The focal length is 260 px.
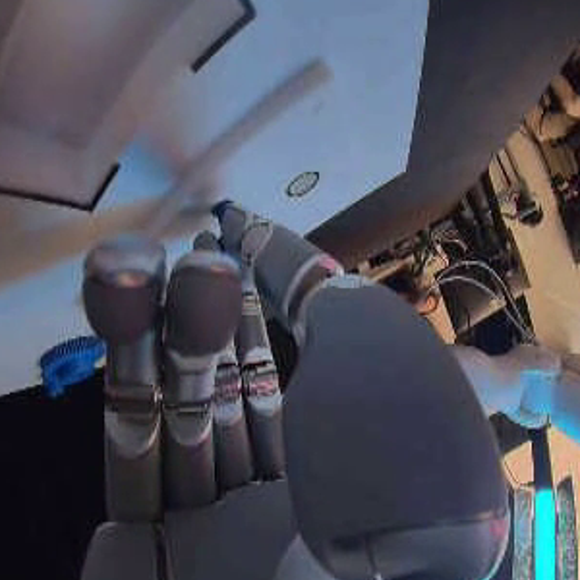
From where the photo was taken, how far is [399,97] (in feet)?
0.419

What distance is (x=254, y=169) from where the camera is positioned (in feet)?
0.413

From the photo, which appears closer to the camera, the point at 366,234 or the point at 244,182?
the point at 244,182

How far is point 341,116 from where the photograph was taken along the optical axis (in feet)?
0.406

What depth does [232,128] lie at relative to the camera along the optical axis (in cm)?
9.7

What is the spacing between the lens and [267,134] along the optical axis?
0.110 m

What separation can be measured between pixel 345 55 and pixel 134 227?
113 millimetres

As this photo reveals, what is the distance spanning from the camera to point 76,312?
141mm

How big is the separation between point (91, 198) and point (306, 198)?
0.139 meters

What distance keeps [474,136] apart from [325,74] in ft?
0.749

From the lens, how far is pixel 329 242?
1.075 feet

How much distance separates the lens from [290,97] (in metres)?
0.098

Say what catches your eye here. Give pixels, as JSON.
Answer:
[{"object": "white board", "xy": [74, 116]}]

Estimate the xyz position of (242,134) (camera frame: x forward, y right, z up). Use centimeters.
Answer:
(10.2, -2.0, 5.3)

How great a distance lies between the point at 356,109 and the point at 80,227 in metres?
0.139

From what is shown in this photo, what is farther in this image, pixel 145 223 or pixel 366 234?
pixel 366 234

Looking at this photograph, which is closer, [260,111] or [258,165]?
[260,111]

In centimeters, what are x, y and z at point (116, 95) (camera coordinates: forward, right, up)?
(5.0, -4.3, 4.0)
